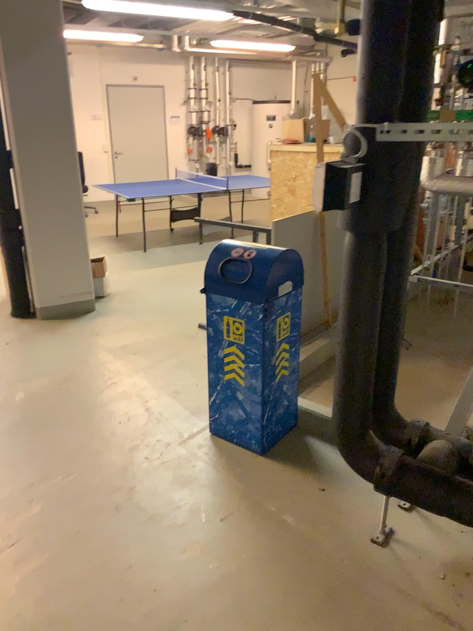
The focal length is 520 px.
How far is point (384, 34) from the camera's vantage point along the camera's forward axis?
1.64 m

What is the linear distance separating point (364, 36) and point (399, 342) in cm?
120

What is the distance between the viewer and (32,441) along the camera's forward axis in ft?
9.42

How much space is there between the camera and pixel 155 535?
2230mm

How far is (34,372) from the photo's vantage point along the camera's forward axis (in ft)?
12.0

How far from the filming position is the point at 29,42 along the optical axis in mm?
3967

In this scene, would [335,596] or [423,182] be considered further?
[423,182]

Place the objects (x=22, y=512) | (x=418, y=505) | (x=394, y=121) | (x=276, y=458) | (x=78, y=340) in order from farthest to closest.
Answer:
(x=78, y=340), (x=276, y=458), (x=22, y=512), (x=418, y=505), (x=394, y=121)

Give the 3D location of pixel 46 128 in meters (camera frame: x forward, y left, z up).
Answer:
(4.20, 1.51, 1.44)

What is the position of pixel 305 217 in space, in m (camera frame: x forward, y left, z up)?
(3.97, -0.53, 0.69)

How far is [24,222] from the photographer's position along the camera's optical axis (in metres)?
4.45

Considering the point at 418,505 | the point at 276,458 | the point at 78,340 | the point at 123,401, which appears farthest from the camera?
the point at 78,340

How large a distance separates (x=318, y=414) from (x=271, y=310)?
86 centimetres

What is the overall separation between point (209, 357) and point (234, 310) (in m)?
0.38

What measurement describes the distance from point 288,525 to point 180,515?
0.48 metres

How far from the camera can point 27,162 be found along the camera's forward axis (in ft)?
14.0

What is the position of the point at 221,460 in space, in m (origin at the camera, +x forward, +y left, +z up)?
(2.72, 0.07, -0.79)

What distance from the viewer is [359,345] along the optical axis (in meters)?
1.98

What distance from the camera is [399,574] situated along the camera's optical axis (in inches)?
80.0

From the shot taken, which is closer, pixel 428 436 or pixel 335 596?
pixel 335 596

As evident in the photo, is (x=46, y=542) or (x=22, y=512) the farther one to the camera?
(x=22, y=512)

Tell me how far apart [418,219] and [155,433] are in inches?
102

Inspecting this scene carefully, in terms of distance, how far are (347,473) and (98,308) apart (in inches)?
118
